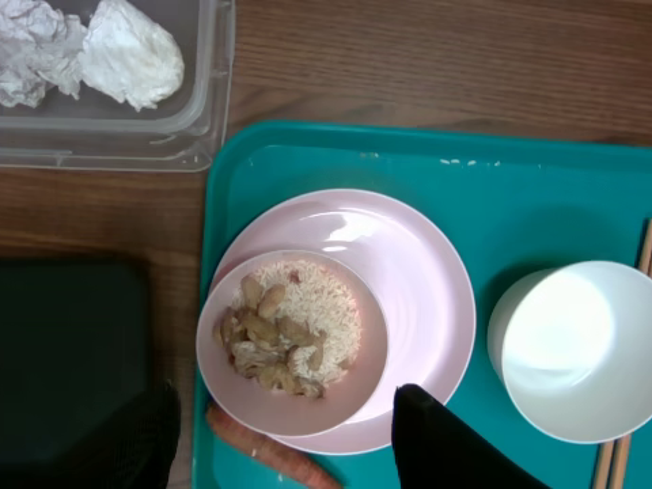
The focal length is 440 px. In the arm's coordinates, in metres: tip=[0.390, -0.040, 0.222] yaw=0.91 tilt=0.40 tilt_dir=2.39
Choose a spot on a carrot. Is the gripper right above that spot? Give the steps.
Carrot: pixel (279, 457)
Going straight down, the gripper lands at: (276, 277)
Offset right in the image ~ 0.002 m
Offset up in the image ~ -0.126 m
Image right, in the arm's axes = (cos(yaw), sin(yaw)) = (cos(0.91), sin(0.91)) = (0.614, 0.790)
Image up, in the arm's axes = (-sin(yaw), cos(yaw)) = (-0.790, 0.614)
Move = offset right * image right + offset up * image up = 0.002 * (0.614, 0.790) + (-0.126) * (-0.790, 0.614) = (0.101, -0.076) m
Goal = tip + move = (0.390, -0.040) + (0.101, -0.076) = (0.491, -0.116) m
Distance to move = sqrt(0.101**2 + (-0.076)**2) = 0.126 m
Lined up (within 0.02 m)? 0.126 >= 0.02, so no
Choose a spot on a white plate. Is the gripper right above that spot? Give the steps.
White plate: pixel (355, 224)
Going straight down, the gripper lands at: (276, 277)
Offset right in the image ~ 0.056 m
Offset up in the image ~ 0.036 m
Image right, in the arm's axes = (cos(yaw), sin(yaw)) = (cos(0.91), sin(0.91)) = (0.614, 0.790)
Image up, in the arm's axes = (-sin(yaw), cos(yaw)) = (-0.790, 0.614)
Move = offset right * image right + offset up * image up = 0.056 * (0.614, 0.790) + 0.036 * (-0.790, 0.614) = (0.006, 0.066) m
Goal = tip + move = (0.390, -0.040) + (0.006, 0.066) = (0.396, 0.026) m
Distance to move = sqrt(0.006**2 + 0.066**2) = 0.066 m
Lined up (within 0.02 m)? 0.066 >= 0.02, so no
